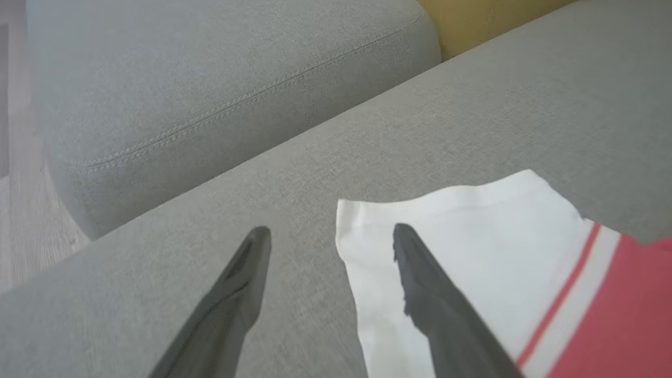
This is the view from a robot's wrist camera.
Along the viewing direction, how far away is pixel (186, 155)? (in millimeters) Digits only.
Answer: 340
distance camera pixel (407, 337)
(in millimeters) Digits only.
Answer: 146
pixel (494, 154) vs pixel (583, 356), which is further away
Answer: pixel (494, 154)
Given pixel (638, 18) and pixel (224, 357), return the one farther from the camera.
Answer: pixel (638, 18)
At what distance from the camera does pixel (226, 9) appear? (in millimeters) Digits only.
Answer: 423
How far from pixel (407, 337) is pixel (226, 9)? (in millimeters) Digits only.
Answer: 452
